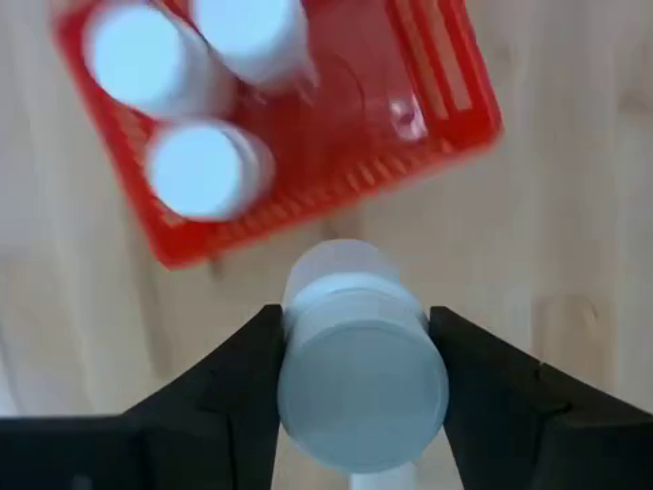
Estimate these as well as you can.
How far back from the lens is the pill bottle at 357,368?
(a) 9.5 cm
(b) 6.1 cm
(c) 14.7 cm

(a)

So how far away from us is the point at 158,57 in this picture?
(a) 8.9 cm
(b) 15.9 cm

(b)

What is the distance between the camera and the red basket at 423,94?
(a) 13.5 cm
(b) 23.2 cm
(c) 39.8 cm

(b)

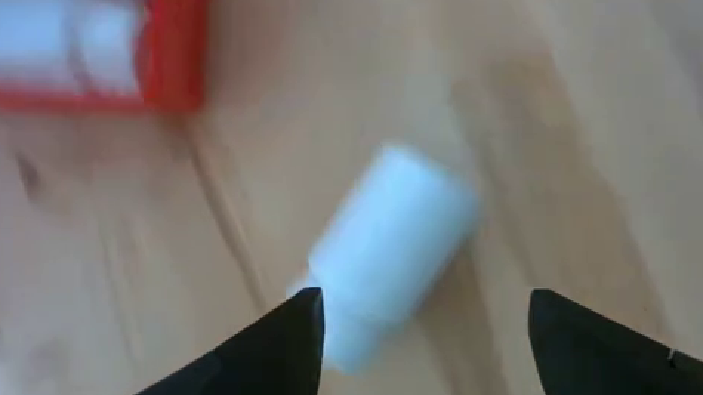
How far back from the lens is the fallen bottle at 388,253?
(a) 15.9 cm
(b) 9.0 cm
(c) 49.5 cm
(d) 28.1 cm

(a)

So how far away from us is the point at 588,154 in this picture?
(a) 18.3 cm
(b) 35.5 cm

(a)

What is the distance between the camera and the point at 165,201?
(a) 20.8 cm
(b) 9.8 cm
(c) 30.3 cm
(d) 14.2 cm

(a)

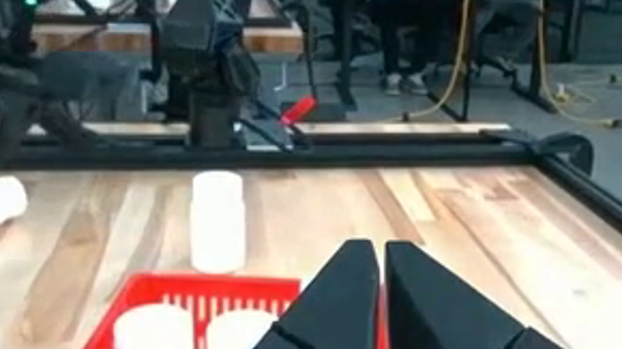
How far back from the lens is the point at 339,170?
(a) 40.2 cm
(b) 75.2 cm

(b)

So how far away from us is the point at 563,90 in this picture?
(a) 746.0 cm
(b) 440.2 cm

(b)

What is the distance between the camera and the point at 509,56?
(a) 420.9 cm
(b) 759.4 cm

(a)

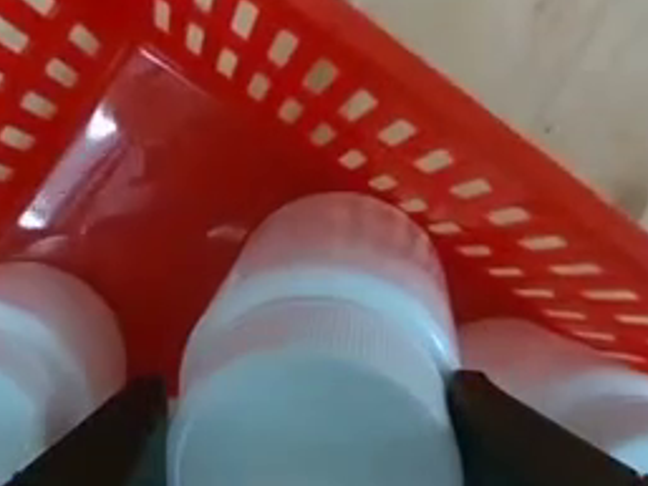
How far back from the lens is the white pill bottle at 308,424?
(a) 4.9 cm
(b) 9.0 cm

(b)

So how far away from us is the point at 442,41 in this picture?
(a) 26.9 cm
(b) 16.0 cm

(b)

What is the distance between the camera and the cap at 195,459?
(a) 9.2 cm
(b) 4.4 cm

(a)

